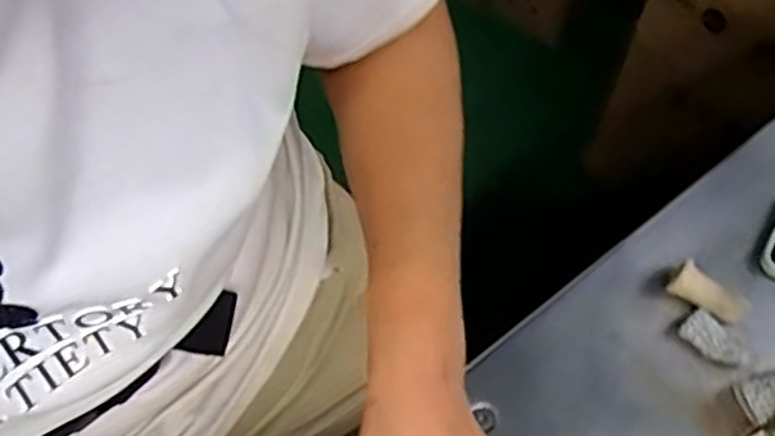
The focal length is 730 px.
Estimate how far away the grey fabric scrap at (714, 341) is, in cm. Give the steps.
Edges: (688, 315), (746, 364)
Real span ≈ 4.8 cm
Span in pixels = √((746 - 688)² + (364 - 315)²) = 76 px
Depth = focal length · real span / span in pixels = 730 · 4.8 / 76 = 46.1 cm
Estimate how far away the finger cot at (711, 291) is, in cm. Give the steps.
Edges: (676, 272), (740, 320)
Real span ≈ 5.2 cm
Span in pixels = √((740 - 676)² + (320 - 272)²) = 80 px
Depth = focal length · real span / span in pixels = 730 · 5.2 / 80 = 47.5 cm
